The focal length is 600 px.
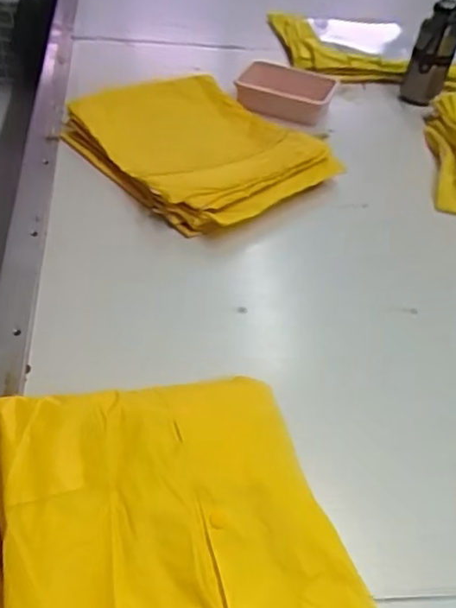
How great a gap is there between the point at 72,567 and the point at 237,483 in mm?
134

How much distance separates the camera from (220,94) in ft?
3.513

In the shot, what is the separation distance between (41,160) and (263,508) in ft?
2.309

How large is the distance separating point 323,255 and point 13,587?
0.601 m

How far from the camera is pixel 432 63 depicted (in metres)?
1.234

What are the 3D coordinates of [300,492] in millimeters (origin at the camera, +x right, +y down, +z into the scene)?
(55, 146, 445)

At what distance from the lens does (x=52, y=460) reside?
1.372 ft

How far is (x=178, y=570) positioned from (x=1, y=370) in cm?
34.1

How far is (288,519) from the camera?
0.425 meters

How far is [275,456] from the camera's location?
1.496 feet

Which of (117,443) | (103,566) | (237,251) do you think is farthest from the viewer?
(237,251)

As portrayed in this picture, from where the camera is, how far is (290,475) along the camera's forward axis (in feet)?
1.480

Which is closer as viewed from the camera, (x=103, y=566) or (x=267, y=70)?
(x=103, y=566)

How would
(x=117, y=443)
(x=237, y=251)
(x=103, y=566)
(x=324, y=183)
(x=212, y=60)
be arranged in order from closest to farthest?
(x=103, y=566) < (x=117, y=443) < (x=237, y=251) < (x=324, y=183) < (x=212, y=60)

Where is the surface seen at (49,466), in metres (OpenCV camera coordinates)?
(-0.130, 0.119, 0.414)

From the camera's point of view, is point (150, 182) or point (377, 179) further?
point (377, 179)

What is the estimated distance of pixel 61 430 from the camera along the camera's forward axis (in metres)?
0.438

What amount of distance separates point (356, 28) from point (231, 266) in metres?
1.035

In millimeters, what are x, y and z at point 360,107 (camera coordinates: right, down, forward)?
(252, -370, 1250)

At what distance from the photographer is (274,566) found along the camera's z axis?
400mm

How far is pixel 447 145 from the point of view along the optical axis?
1085 mm

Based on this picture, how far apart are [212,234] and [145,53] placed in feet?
2.168
